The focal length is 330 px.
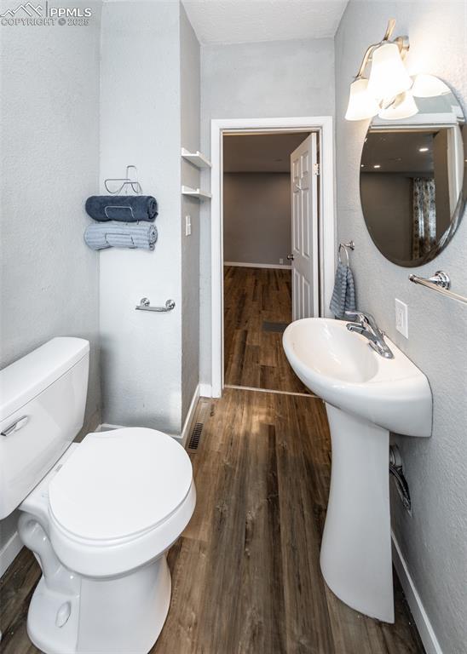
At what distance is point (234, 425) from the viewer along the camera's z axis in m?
2.20

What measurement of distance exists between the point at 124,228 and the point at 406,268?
1.29 metres

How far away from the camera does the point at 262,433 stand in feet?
6.95

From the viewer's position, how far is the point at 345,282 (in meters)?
1.87

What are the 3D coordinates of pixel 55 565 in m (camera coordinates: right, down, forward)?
(-0.58, 0.79, 1.08)

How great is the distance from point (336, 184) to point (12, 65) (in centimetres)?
177

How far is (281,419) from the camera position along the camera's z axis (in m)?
2.28

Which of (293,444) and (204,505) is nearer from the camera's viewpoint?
(204,505)

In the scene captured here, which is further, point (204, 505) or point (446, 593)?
point (204, 505)

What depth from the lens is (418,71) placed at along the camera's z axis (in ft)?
3.47

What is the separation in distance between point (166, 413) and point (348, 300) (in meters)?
1.22

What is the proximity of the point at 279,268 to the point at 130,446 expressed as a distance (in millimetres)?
7248

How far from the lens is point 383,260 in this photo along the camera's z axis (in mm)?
1403

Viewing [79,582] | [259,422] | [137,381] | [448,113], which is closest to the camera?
[448,113]

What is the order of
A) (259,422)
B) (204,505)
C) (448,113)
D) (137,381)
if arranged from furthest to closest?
(259,422), (137,381), (204,505), (448,113)

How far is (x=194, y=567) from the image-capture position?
127 centimetres

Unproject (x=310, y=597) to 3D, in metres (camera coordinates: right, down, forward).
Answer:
(0.27, 0.96, 1.17)

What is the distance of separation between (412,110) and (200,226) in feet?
4.78

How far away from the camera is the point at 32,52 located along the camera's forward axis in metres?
1.25

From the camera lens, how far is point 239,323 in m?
4.30

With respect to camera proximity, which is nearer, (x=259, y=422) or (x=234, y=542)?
(x=234, y=542)

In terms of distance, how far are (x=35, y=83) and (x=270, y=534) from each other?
2051mm

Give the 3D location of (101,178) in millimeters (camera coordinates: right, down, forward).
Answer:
(-705, -796, 1760)
